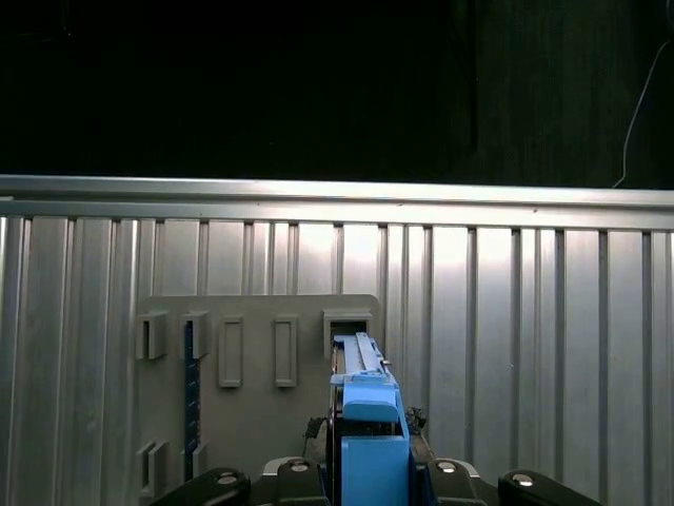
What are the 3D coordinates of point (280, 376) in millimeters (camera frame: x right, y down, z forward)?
(-47, 100, 350)

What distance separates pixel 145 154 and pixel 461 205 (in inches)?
42.39

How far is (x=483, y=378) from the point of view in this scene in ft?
1.20

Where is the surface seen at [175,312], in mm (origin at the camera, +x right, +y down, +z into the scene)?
(-138, 47, 355)

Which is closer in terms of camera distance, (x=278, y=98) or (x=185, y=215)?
(x=185, y=215)

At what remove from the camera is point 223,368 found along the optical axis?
348 millimetres

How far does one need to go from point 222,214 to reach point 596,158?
1.21 metres

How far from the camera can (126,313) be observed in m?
0.37

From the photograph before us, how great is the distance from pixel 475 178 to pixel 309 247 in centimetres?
94.1

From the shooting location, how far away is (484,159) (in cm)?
118.8

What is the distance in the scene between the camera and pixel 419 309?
0.37 meters

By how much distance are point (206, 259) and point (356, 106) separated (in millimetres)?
944

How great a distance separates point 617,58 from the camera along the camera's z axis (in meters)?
1.21

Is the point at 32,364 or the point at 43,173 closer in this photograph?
the point at 32,364

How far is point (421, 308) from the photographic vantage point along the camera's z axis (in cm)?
36.9

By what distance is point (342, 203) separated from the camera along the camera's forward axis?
1.216 feet
